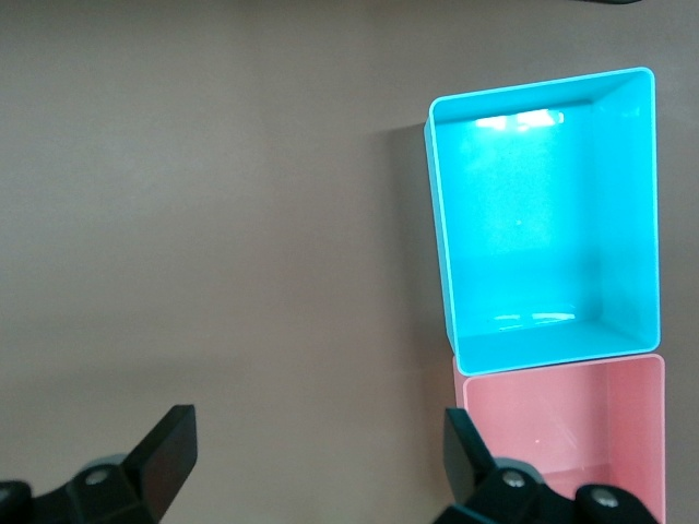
(1) Estimate the distance between the fingertips and the blue bin at (546, 352).
(A) 94.9 cm (B) 63.3 cm (C) 42.2 cm
Solution: (C)
